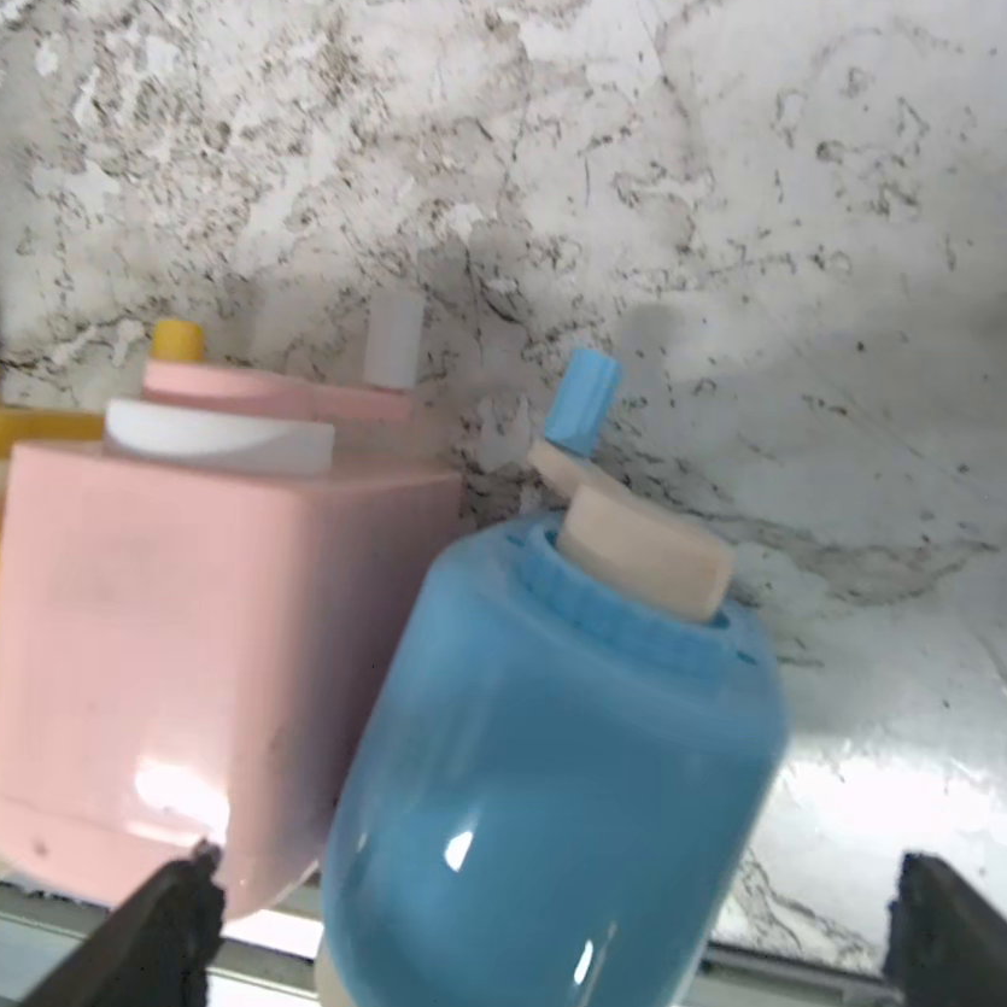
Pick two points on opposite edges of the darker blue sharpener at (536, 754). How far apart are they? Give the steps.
True size: about 5.5 cm
Endpoints: (381, 690), (747, 842)
Size in the image = sqrt((747 - 381)^2 + (842 - 690)^2) = 396 px
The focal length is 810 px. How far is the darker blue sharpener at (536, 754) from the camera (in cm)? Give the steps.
Distance = focal length * true size / size in the image = 810 * 5.5 / 396 = 11.2 cm
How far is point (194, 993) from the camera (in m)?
0.089
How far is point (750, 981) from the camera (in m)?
0.178
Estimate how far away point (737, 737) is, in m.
0.108
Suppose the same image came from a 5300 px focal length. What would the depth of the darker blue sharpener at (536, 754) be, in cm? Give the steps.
Distance = focal length * true size / size in the image = 5300 * 5.5 / 396 = 73.6 cm
